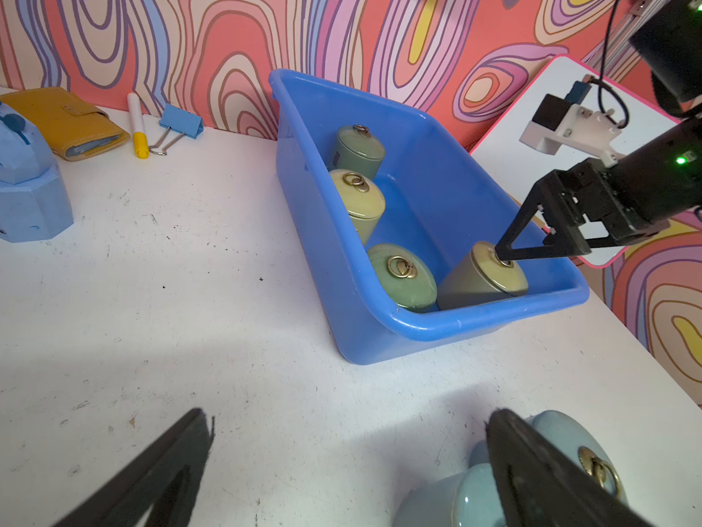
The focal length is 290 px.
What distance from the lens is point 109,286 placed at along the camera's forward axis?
261 millimetres

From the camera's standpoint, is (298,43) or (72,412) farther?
(298,43)

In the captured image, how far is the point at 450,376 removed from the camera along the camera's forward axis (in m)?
0.345

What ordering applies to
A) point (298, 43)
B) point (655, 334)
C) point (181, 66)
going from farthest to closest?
point (655, 334), point (298, 43), point (181, 66)

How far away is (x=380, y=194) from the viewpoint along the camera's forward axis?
0.352 meters

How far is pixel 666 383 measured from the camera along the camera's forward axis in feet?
1.698

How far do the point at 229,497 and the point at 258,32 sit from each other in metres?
0.536

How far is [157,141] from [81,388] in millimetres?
316

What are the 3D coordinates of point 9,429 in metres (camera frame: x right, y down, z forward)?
(-0.216, 0.098, 0.185)

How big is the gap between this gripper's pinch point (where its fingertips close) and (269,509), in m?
0.171

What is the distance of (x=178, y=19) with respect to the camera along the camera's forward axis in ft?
1.299

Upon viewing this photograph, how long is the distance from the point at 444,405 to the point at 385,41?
0.544 meters

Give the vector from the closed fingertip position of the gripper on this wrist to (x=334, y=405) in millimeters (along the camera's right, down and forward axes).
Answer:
(-15, 73, 177)

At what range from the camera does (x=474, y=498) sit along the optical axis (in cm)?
18.1

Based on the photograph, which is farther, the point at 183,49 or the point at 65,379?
the point at 183,49

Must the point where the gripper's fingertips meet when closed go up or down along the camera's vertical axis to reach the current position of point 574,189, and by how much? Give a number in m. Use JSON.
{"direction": "up", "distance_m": 0.108}

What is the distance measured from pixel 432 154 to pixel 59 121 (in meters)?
0.516

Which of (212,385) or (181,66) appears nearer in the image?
(212,385)

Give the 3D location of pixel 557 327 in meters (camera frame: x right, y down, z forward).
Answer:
(0.343, 0.100, 0.495)

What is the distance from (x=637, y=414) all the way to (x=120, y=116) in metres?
0.837

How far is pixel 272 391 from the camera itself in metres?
0.259

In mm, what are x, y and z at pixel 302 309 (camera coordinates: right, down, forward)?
(-53, 47, 323)

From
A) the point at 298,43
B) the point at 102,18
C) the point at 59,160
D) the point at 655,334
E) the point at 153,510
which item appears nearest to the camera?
the point at 153,510

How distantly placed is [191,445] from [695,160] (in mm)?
341

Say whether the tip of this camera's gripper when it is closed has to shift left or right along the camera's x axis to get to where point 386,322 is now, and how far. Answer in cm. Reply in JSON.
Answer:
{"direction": "right", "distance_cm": 2.4}

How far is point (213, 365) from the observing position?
25.4 centimetres

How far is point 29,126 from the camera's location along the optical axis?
0.219 metres
